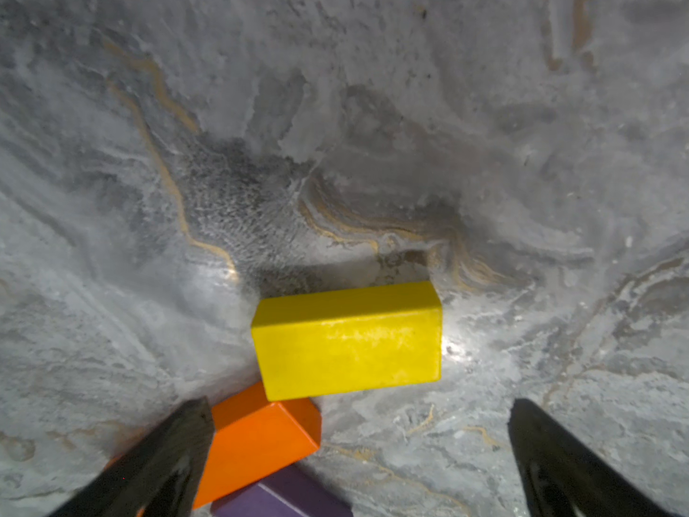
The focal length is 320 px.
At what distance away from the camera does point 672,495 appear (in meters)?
0.166

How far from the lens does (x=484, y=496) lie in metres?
0.161

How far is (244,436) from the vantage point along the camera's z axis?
0.395 ft

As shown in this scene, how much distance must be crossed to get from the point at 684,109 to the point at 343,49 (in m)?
0.104

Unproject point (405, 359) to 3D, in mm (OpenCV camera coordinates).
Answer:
(20, 31, 105)

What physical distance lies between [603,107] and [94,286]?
0.554 ft

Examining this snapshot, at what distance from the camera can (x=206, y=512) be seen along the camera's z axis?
161mm

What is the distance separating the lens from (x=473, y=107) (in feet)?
0.288

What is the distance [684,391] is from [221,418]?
0.645 feet

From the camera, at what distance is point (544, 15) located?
7.9 cm

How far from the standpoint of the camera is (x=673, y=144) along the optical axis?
0.093 metres

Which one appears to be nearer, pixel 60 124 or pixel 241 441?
pixel 60 124

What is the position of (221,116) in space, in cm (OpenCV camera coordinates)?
(-3.4, -3.7, 8.9)

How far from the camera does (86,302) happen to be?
113 millimetres

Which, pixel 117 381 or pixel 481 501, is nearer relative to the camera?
pixel 117 381

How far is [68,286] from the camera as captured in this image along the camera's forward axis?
0.110 metres

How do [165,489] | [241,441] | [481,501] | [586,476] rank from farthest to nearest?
[481,501]
[241,441]
[165,489]
[586,476]

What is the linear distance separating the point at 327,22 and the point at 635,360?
0.544 ft

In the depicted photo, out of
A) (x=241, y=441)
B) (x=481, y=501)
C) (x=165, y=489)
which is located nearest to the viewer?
(x=165, y=489)

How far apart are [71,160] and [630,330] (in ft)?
0.658

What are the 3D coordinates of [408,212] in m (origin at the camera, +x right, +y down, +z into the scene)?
(0.021, -0.014, 0.101)

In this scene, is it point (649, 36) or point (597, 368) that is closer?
point (649, 36)

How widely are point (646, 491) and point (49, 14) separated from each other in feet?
0.980
